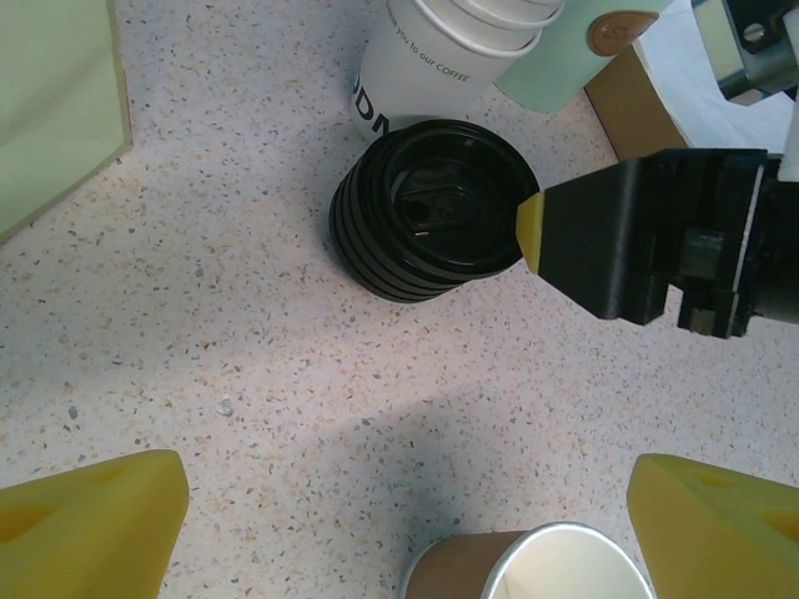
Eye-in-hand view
* **the brown box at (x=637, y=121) horizontal side vs hand:** Right
* **the brown box vertical displacement from gripper boresight, wrist camera:** 20 mm up
* **axial distance tip to the brown box:** 377 mm
